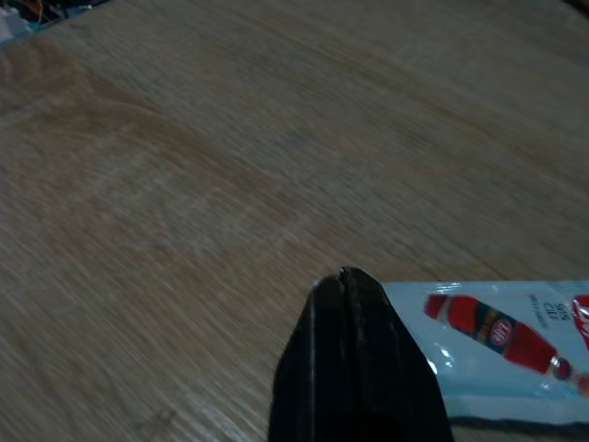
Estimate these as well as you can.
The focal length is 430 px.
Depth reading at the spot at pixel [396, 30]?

Approx. 8.3 inches

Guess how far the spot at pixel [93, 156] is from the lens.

Approx. 6.2 inches

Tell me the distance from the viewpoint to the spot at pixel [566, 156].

Approx. 6.2 inches

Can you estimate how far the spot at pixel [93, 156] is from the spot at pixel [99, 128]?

Approx. 0.6 inches

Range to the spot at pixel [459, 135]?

Approx. 6.6 inches

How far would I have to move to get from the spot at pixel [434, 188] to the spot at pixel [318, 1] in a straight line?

Approx. 5.3 inches

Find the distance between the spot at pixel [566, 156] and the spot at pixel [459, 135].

Approx. 1.6 inches

